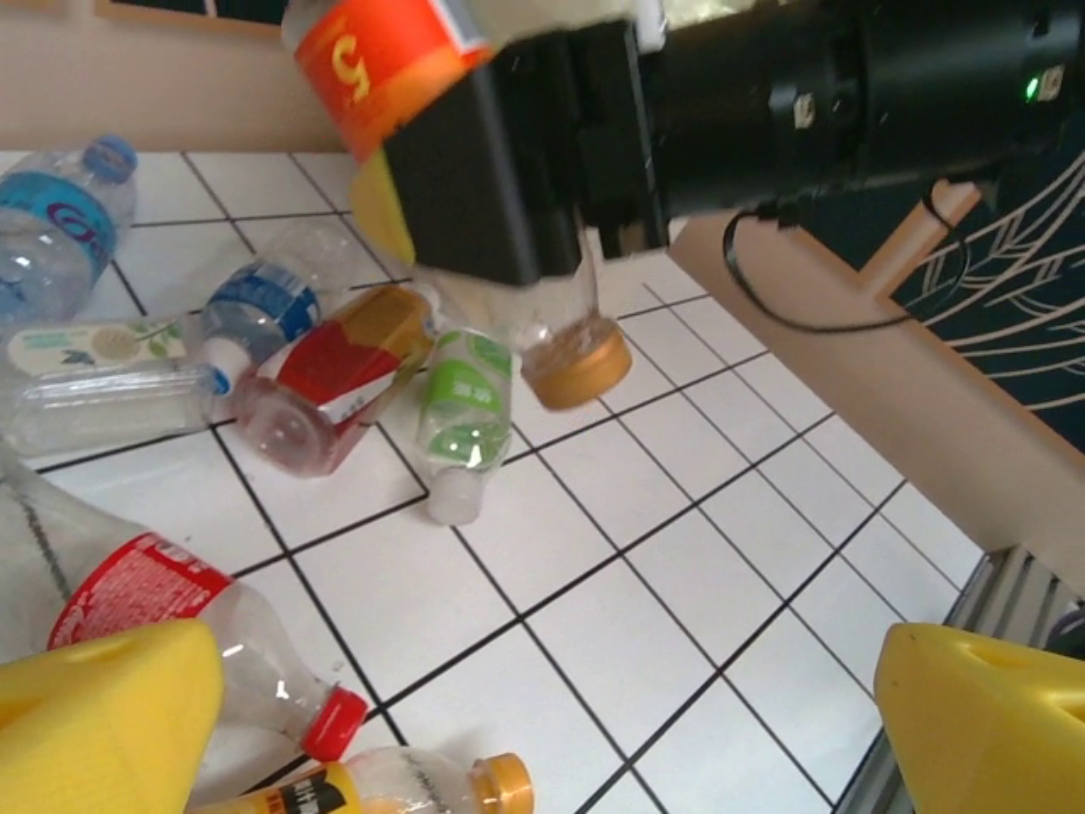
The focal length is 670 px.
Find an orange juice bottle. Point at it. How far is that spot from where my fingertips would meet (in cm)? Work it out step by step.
Where the fingertips would meet: at (549, 655), depth ≈ 9.4 cm
Orange juice bottle: at (311, 402), depth ≈ 37.1 cm
Ahead = object depth - fingertip depth = 37.1 - 9.4 = 27.7 cm
Right of the fingertips ≈ -12.8 cm
Down from the fingertips ≈ -3.9 cm
Total distance = √(ahead² + right² + down²) = √(27.7² + (-12.8)² + (-3.9)²) = 30.8 cm
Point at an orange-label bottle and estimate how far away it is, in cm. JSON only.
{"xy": [378, 60], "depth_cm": 19.6}
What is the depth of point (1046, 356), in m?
0.652
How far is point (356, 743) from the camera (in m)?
0.323
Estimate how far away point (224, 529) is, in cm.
37.0
